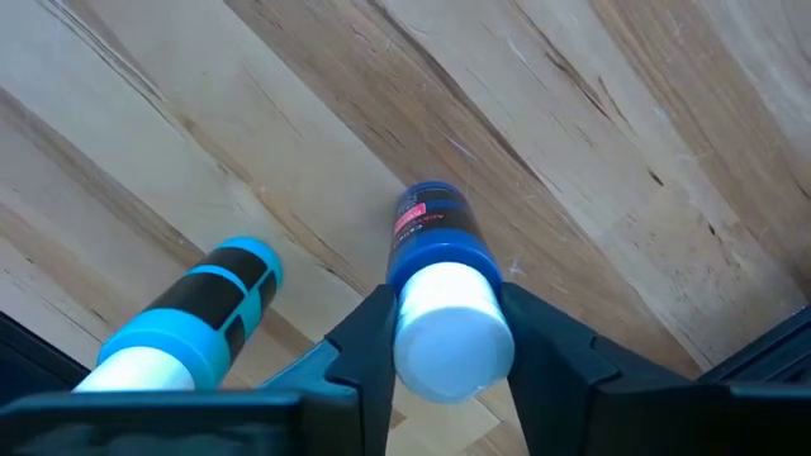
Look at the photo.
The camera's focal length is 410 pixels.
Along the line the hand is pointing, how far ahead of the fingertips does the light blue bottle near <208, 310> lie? about 1.7 cm
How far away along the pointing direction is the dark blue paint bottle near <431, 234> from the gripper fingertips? about 1.0 cm
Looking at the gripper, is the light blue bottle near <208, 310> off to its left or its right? left
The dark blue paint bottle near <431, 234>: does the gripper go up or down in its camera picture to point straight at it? up
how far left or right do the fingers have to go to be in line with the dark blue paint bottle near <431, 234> left by 0.6 cm
